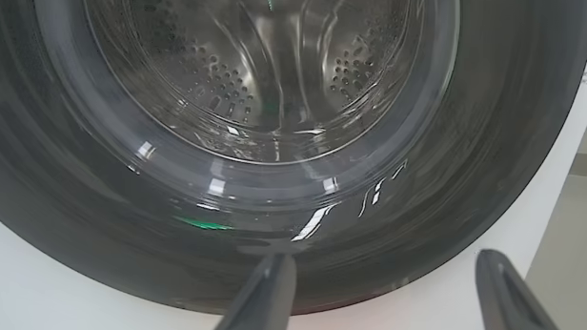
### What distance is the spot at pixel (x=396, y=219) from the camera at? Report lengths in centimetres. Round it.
Roughly 44 cm

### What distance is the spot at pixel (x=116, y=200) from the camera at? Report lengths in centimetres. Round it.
Roughly 43 cm

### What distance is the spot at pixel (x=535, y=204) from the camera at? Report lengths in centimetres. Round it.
Roughly 42 cm

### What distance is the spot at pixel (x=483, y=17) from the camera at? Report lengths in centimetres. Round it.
Roughly 37 cm

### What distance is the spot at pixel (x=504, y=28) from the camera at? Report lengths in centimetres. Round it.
Roughly 36 cm

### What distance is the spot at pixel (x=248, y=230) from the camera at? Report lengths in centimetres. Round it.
Roughly 45 cm

